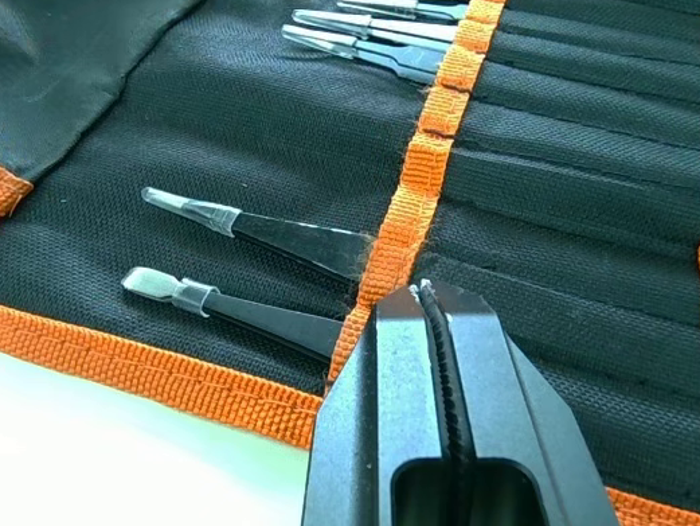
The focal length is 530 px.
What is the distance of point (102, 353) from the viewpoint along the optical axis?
0.338 feet

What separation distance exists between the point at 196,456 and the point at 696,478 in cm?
8.9

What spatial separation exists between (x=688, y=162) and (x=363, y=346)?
9.4 centimetres

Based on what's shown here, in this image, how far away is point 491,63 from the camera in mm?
138

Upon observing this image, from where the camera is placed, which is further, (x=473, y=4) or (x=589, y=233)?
(x=473, y=4)

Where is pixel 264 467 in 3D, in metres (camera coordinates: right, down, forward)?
(-0.016, 0.038, 0.096)

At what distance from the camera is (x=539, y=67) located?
137 millimetres

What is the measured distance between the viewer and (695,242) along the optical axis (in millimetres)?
110

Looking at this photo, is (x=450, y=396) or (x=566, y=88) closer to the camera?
(x=450, y=396)

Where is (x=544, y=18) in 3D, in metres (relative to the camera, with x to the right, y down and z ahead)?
(0.057, -0.071, 0.149)

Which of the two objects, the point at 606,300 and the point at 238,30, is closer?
the point at 606,300

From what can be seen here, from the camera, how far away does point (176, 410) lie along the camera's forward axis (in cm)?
10.2

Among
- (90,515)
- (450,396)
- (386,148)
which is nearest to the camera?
(450,396)

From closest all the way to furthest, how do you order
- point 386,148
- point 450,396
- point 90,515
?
point 450,396 < point 90,515 < point 386,148

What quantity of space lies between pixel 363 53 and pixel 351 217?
0.169ft

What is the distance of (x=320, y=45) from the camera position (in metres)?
0.15

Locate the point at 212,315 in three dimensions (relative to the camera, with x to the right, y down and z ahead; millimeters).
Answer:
(-28, 11, 108)

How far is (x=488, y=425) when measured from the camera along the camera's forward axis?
61 mm

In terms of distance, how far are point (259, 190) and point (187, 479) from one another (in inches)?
2.60

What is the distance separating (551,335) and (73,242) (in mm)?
106

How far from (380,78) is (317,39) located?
0.077 ft

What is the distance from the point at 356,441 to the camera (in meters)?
0.06

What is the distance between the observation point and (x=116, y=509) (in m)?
0.10
